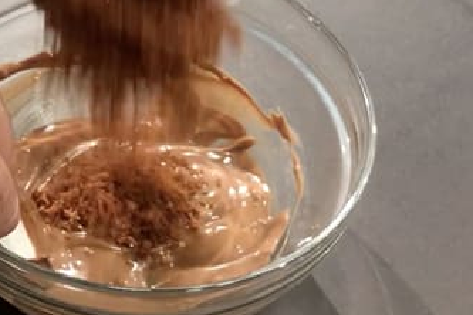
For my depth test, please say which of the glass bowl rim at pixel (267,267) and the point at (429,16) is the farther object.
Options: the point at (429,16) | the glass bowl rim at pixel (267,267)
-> the point at (429,16)
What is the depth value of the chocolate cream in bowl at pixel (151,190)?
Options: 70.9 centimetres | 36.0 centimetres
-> 70.9 centimetres
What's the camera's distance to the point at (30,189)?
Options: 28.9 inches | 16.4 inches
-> 28.9 inches
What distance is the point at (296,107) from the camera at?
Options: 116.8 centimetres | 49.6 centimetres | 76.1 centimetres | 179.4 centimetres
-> 76.1 centimetres
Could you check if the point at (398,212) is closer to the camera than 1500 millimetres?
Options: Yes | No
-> Yes
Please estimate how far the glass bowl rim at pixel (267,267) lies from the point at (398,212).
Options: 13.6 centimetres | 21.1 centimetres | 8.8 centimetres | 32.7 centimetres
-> 13.6 centimetres
